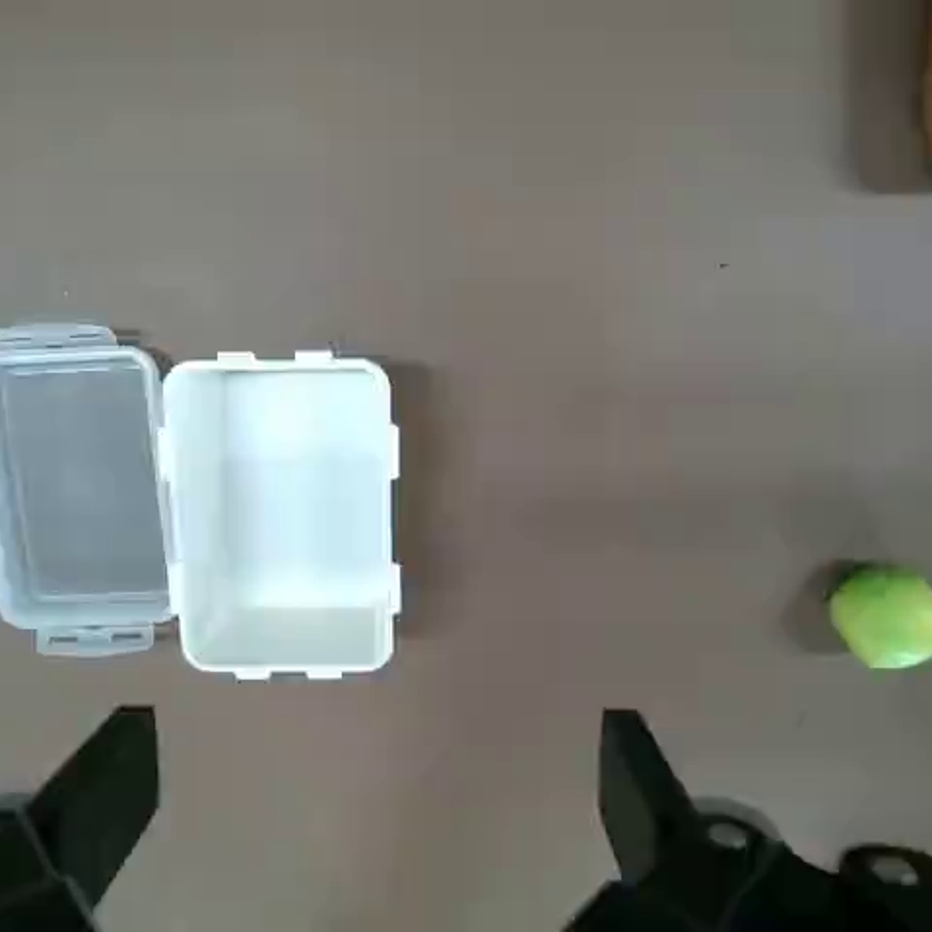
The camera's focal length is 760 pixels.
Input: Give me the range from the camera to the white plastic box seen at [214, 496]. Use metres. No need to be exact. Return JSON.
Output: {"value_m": 0.58}
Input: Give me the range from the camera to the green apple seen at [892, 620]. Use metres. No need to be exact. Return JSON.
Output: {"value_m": 0.57}
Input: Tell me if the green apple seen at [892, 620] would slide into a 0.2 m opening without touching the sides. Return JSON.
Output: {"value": true}
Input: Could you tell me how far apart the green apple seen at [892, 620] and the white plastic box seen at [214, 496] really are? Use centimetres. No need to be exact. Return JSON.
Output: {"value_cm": 53}
